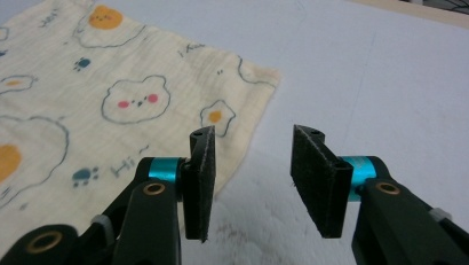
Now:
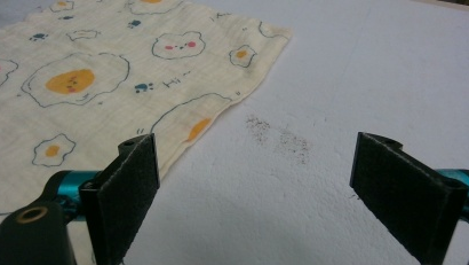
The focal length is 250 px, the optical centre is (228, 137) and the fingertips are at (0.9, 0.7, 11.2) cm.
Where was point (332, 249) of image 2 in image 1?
out of view
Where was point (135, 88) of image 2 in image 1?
[73, 179]
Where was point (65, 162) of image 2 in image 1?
out of view
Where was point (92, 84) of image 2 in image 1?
[16, 171]
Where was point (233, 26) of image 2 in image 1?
[206, 67]
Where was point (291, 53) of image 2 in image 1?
[278, 106]
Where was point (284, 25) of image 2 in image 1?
[269, 65]
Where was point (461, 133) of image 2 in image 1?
out of view
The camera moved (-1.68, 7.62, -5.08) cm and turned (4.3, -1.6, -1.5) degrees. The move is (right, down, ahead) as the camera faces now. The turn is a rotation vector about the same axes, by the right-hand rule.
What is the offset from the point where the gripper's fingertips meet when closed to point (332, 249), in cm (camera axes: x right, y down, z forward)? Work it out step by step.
Same point in image 1: out of view, so can't triangulate
Depth by eye ≈ 12.7 cm
Right of the camera = (x − centre x) × depth ÷ focal length = (332 − 228) × 12.7 ÷ 250 = 5.3 cm
Down from the camera = (y − centre y) × depth ÷ focal length = (249 − 137) × 12.7 ÷ 250 = 5.7 cm
Offset = (right, down, depth) − fingertips = (5.3, 5.7, 12.7) − (0.9, 0.7, 11.2) = (4.4, 5.0, 1.5) cm
Is that point where the fingertips would close? no
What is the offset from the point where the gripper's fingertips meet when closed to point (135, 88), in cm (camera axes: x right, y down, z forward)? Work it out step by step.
Same point in image 1: (73, 179)
Lens distortion: small
Corrected for the turn = (73, 179) rotated by (-4.3, 1.6, 1.5) degrees = (79, 194)
Parallax in y = 194 − 88 = 106 px
Pixels from centre = 194 − 137 = 57 px
Depth = (focal length × move down − pixels from centre × move ahead) ÷ parallax = (250 × 7.62 − 57 × (-5.08)) ÷ 106 = (1905 − (-289.56)) ÷ 106 = 2194.56 ÷ 106 = 20.7 cm
Right of the camera = (x − centre x) × depth ÷ focal length = (135 − 228) × 20.7 ÷ 250 = -7.7 cm
Down from the camera = (y − centre y) × depth ÷ focal length = (88 − 137) × 20.7 ÷ 250 = -4.1 cm
Offset = (right, down, depth) − fingertips = (-7.7, -4.1, 20.7) − (0.9, 0.7, 11.2) = (-8.6, -4.8, 9.5) cm
Is that point where the fingertips would close? no
